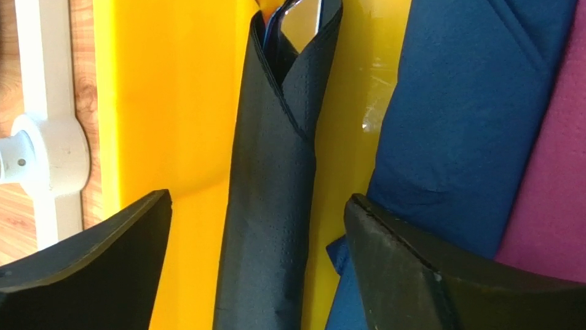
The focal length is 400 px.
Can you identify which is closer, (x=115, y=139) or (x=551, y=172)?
(x=551, y=172)

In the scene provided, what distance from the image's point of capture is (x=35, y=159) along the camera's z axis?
23.1 centimetres

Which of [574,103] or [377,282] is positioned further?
[377,282]

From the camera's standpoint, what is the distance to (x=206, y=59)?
15.1 centimetres

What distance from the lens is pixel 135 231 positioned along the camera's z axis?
0.11 meters

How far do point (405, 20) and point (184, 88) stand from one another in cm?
8.2

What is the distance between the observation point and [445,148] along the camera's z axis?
11.0cm

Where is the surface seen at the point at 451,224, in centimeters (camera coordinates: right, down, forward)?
(4.4, 1.6, 11.5)

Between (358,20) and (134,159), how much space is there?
9.4 centimetres

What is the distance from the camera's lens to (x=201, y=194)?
0.17 metres

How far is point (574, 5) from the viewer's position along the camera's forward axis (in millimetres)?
92

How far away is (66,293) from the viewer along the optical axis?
71mm

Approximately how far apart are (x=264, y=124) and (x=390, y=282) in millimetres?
67

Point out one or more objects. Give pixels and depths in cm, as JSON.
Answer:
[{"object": "yellow plastic tray", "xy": [168, 73], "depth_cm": 13.9}, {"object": "rolled black paper napkin", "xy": [269, 138], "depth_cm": 14.0}, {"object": "blue napkin roll", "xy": [463, 120], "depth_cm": 10.6}]

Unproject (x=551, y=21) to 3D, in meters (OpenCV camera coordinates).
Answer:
(0.058, -0.032, 0.093)

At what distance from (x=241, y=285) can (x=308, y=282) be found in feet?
0.10

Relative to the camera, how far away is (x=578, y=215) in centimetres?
9.7

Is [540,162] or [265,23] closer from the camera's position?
[540,162]
